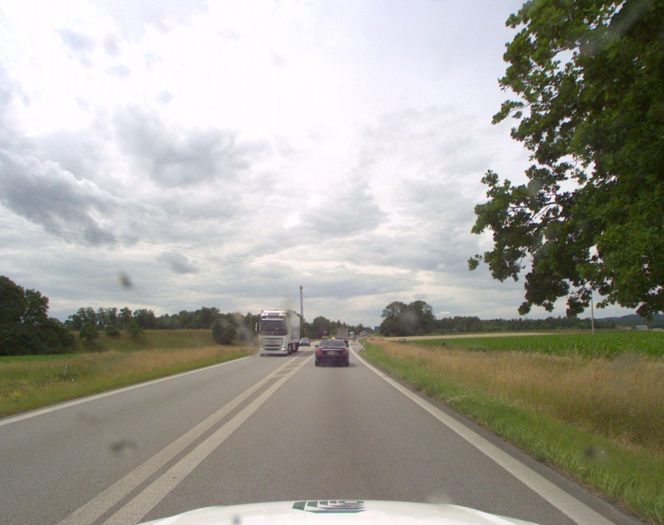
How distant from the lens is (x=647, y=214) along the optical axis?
5205 millimetres

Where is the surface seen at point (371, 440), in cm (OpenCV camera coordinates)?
(56, 251, 594)

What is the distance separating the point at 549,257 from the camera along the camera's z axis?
811cm

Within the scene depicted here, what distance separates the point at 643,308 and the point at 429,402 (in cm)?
535

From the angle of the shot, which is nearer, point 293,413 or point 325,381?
point 293,413

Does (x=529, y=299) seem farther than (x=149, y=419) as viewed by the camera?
Yes

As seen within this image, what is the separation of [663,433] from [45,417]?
1097 cm

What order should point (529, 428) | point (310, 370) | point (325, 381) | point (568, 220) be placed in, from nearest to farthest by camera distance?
point (529, 428), point (568, 220), point (325, 381), point (310, 370)

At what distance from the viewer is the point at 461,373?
16393mm

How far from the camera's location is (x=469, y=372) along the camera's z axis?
54.1ft

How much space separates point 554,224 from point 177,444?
7222 millimetres

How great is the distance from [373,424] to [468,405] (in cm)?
236

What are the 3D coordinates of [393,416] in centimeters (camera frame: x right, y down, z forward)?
(114, 285, 785)

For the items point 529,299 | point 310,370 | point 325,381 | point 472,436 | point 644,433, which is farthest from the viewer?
point 310,370

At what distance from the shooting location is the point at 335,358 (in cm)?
2159

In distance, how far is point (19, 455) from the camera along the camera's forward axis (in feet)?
17.4

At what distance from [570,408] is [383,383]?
236 inches

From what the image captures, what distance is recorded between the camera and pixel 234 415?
26.5 feet

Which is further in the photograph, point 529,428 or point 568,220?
point 568,220

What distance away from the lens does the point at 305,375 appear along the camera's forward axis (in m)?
16.9

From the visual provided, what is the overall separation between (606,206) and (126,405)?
32.8ft

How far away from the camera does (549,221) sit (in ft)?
26.6

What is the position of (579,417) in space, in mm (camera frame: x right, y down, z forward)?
(4821, 2992, 8250)
